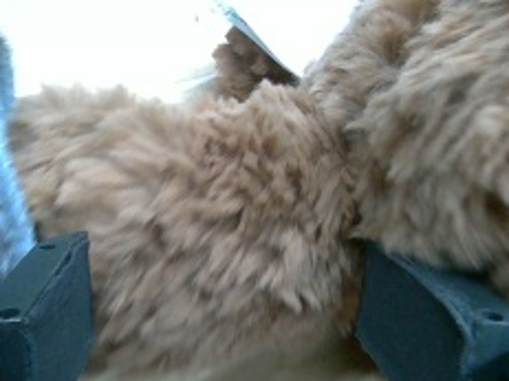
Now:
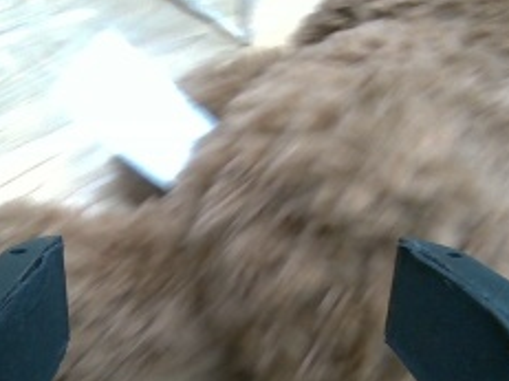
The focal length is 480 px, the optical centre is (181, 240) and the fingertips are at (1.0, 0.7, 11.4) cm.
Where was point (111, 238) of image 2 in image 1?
[202, 132]
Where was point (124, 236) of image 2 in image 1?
[225, 130]
